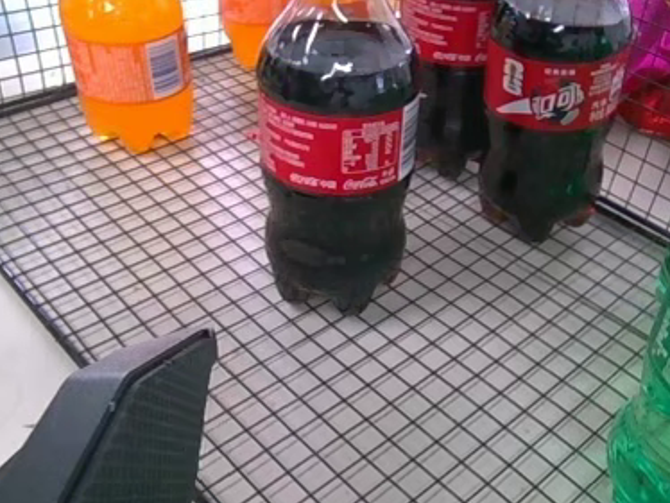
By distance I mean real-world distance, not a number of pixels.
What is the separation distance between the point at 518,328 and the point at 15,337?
21.6 centimetres

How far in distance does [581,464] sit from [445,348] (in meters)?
0.08

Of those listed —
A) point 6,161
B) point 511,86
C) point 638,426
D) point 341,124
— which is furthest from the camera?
point 6,161

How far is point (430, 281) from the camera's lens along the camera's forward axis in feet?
1.10

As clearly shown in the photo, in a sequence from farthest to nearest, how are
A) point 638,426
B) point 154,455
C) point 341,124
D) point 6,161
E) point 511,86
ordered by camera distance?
point 6,161, point 511,86, point 341,124, point 638,426, point 154,455

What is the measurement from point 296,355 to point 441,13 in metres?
0.18

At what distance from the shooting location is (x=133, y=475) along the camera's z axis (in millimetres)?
73

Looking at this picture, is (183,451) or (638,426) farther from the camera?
(638,426)

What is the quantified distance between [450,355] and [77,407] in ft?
0.78

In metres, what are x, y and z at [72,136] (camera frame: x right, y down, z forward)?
(-0.154, -0.067, 0.439)

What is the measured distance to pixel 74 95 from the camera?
0.48 metres

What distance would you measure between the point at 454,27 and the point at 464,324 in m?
0.14

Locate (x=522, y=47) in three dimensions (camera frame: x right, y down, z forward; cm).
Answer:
(8.0, -8.6, 30.0)

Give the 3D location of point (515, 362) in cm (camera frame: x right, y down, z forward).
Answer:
(7.8, 4.8, 29.6)

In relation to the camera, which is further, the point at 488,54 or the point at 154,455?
the point at 488,54

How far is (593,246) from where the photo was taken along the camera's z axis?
14.25 inches

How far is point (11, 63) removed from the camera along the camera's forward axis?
506 mm

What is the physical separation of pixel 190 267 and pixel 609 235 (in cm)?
21.7

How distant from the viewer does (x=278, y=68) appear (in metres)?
0.26

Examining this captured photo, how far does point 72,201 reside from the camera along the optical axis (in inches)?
15.14

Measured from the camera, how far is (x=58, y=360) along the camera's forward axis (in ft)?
0.96

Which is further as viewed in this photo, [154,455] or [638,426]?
[638,426]

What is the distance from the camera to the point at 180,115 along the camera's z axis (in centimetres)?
42.3
